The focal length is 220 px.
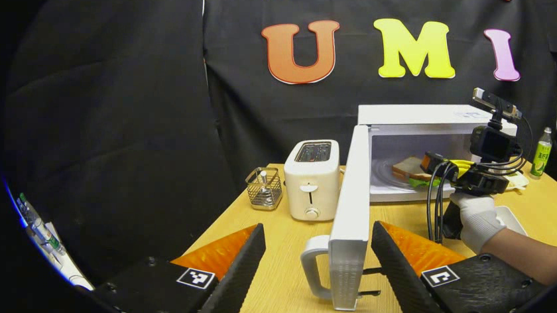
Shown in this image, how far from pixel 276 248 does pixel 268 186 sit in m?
0.183

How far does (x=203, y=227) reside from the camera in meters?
0.893

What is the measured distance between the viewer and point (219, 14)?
2.416ft

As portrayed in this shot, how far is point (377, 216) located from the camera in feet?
1.485

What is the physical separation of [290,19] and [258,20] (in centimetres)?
13.8

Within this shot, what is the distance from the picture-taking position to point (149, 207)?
2.301 feet

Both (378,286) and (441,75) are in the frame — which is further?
(441,75)

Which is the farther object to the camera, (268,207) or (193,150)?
(193,150)

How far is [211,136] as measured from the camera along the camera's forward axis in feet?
2.887

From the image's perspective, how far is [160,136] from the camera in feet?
2.340

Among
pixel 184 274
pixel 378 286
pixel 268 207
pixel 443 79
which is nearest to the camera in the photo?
pixel 184 274

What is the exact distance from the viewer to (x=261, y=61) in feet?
2.555

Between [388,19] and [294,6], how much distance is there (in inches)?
15.87

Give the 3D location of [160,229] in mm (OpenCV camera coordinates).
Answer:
(-499, 345, 733)

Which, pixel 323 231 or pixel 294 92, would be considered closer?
pixel 323 231

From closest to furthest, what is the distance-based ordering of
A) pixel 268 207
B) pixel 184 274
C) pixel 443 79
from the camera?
pixel 184 274 < pixel 268 207 < pixel 443 79

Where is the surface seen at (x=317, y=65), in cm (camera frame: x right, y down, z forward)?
(13.9, -39.8, 74.4)

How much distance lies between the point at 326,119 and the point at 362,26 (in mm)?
467

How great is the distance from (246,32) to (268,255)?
0.895 metres

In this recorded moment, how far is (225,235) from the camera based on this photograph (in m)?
0.470

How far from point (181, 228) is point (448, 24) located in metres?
1.525

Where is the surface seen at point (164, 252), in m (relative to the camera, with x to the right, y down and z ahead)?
(-0.514, 0.469, 0.736)

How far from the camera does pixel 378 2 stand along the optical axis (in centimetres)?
58.1
